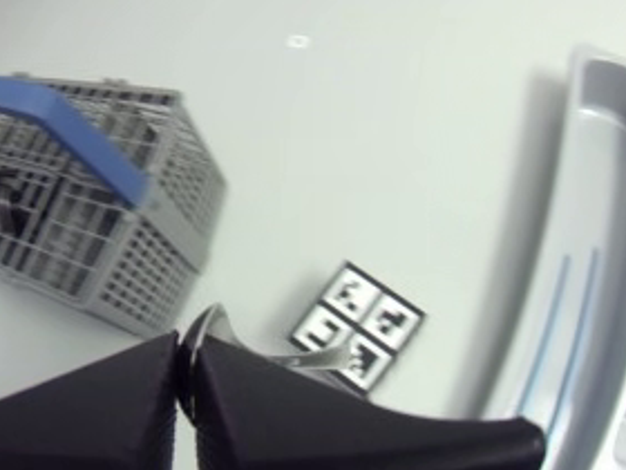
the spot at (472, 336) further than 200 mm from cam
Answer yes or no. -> Yes.
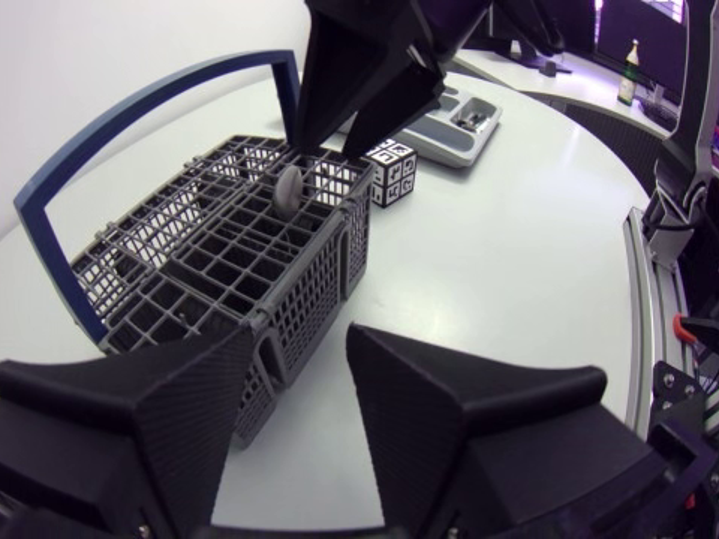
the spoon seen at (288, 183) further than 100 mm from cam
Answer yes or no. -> Yes.
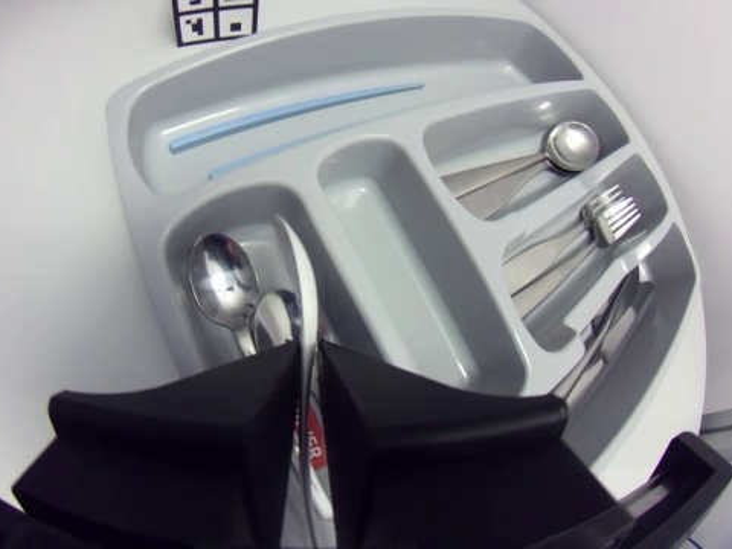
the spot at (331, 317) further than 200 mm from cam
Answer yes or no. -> No.
